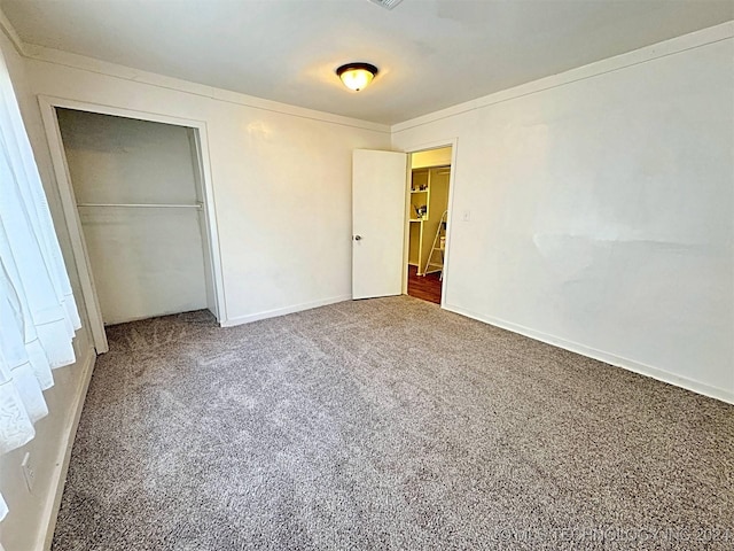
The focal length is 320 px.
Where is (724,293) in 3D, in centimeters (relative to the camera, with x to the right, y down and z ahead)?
(234, 12, 208)

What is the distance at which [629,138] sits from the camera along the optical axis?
91.8 inches

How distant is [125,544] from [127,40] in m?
2.82

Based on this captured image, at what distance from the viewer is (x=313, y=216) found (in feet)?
12.5

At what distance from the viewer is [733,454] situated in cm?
168

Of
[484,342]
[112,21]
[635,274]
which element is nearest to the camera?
[112,21]

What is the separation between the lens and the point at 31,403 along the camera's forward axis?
1062 millimetres

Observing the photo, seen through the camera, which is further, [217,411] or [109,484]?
[217,411]

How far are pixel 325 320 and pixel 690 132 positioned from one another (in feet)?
10.9

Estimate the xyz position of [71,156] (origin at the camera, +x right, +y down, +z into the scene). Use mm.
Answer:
(-2814, -1131, 3016)

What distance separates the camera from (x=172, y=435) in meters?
1.80

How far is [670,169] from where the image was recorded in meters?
2.18

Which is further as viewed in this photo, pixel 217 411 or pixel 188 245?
pixel 188 245

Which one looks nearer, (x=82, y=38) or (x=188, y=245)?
(x=82, y=38)

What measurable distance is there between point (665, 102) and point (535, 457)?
2.47 m

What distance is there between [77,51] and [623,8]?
3.54m

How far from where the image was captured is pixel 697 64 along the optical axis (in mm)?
2021

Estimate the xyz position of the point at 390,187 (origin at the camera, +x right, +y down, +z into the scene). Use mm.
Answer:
(310, -1158, 4176)

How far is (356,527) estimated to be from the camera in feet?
4.27

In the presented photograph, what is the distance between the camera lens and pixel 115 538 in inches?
48.9

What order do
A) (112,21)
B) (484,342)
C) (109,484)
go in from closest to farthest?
(109,484)
(112,21)
(484,342)

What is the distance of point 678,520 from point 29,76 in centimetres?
449

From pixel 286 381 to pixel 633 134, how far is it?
3.13 meters
